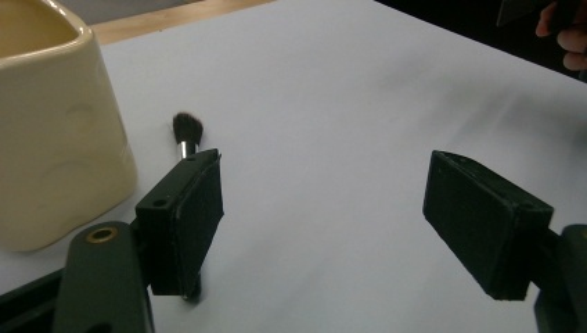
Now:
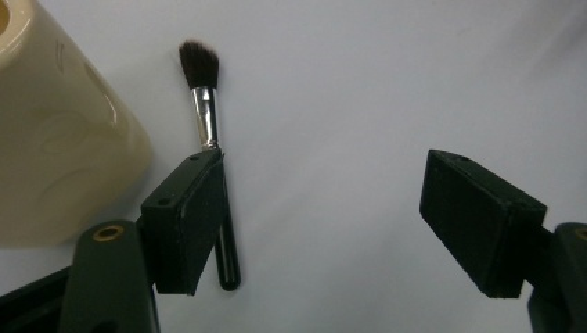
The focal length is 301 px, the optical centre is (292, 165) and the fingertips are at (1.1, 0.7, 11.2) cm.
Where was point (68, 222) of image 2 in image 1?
[51, 222]
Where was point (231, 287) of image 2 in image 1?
[195, 302]
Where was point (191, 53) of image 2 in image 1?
[182, 119]
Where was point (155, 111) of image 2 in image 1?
[145, 160]
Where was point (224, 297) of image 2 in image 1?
[183, 311]
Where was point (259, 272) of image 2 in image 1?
[228, 287]
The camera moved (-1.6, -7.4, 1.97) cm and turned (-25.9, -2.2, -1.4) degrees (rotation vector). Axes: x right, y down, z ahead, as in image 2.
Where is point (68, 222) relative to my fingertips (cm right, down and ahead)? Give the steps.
Match in image 1: (51, 222)
Lens distortion: small
Without the rotation = (51, 222) rotated by (25.9, 2.2, 1.4) degrees = (65, 78)
Parallax in y = 78 - 222 = -144 px
Pixels from centre = 78 - 165 = -87 px
Depth = (focal length * move down - pixels from centre * move ahead) / parallax = (301 * (-7.4) - (-87) * 1.97) / (-144) = (-2227.4 - (-171.39)) / (-144) = -2056.01 / (-144) = 14.3 cm
Right of the camera: about -10.8 cm
Down from the camera: about 2.7 cm
Offset = (right, down, depth) - fingertips = (-10.8, 2.7, 14.3) - (1.1, 0.7, 11.2) = (-11.9, 2.0, 3.1) cm
If I closed now, would that point be between the fingertips? no
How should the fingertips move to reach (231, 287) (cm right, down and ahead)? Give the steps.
Match in image 1: (195, 302)
Lens distortion: small
Without the rotation = (195, 302) rotated by (25.9, 2.2, 1.4) degrees = (214, 155)
Parallax in y = 155 - 287 = -132 px
Pixels from centre = 155 - 165 = -10 px
Depth = (focal length * move down - pixels from centre * move ahead) / parallax = (301 * (-7.4) - (-10) * 1.97) / (-132) = (-2227.4 - (-19.7)) / (-132) = -2207.7 / (-132) = 16.7 cm
Right of the camera = (x - centre x) * depth / focal length = (231 - 292) * 16.7 / 301 = -3.4 cm
Down from the camera = (y - centre y) * depth / focal length = (287 - 165) * 16.7 / 301 = 6.8 cm
Offset = (right, down, depth) - fingertips = (-3.4, 6.8, 16.7) - (1.1, 0.7, 11.2) = (-4.5, 6.1, 5.5) cm
If I closed now, would that point be between the fingertips? no
